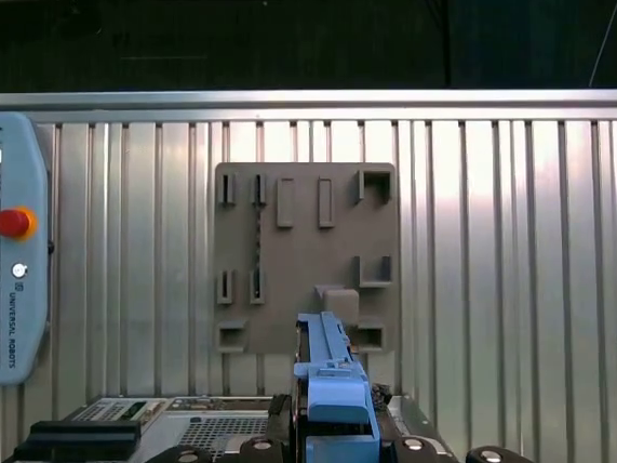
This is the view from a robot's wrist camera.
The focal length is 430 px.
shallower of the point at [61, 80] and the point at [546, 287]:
point at [546, 287]
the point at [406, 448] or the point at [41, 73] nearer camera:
point at [406, 448]
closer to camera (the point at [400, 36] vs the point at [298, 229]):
point at [298, 229]
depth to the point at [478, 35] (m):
1.34
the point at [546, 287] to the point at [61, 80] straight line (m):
1.41
